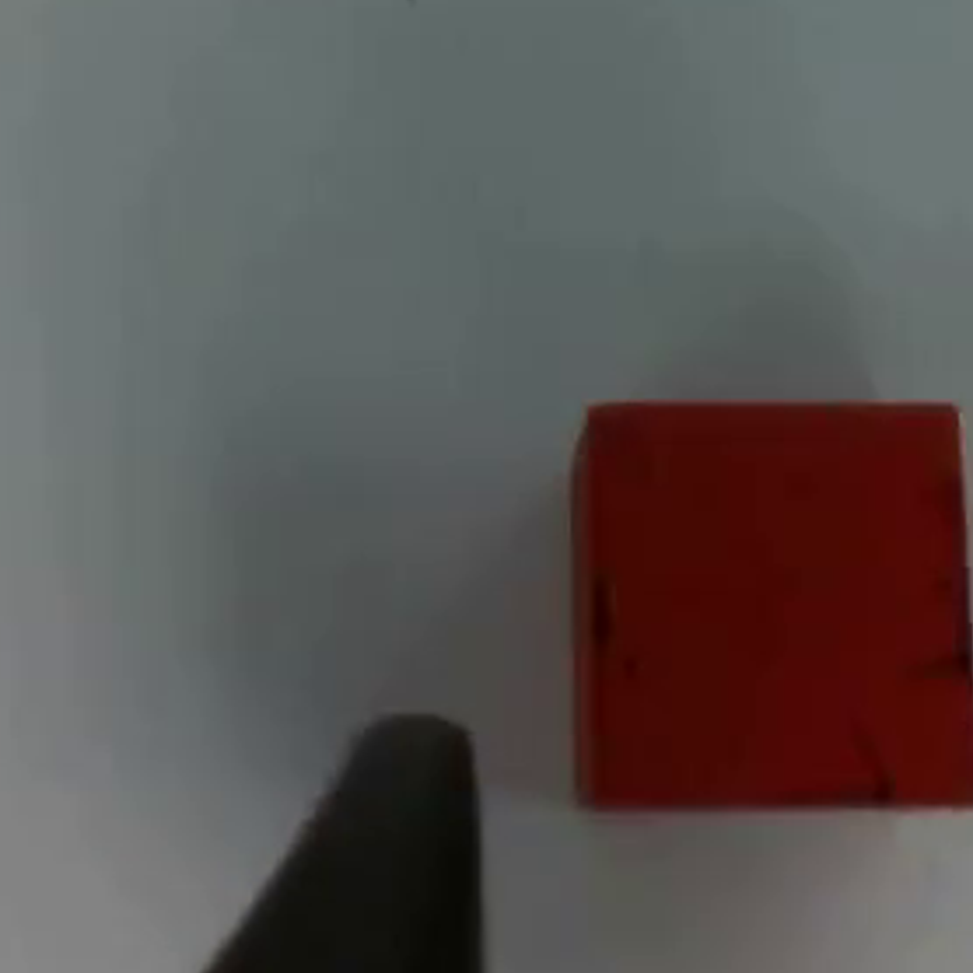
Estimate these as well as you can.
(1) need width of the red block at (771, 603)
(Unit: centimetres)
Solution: Something like 4.8 centimetres.
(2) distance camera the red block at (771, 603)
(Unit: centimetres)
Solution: 26.4 centimetres.
